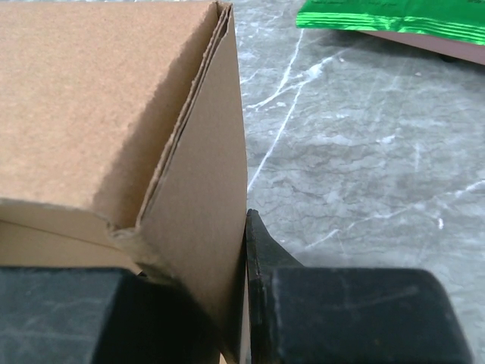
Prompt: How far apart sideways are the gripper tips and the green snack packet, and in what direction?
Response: Right: 165 mm

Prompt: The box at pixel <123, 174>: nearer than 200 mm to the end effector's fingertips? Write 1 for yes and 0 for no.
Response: 1

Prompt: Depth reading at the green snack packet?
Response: About 231 mm

